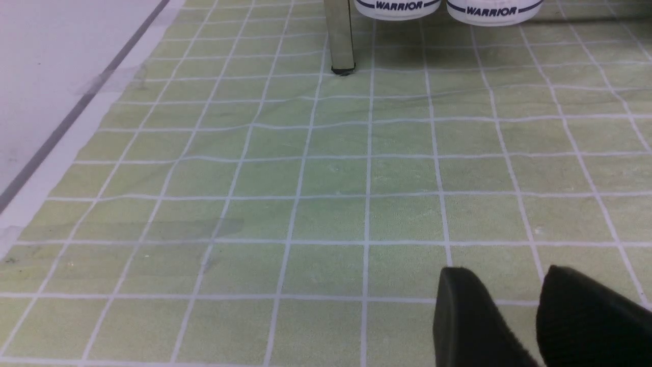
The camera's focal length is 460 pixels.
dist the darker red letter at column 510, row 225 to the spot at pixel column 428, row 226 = not found
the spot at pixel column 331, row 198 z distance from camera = 31 cm
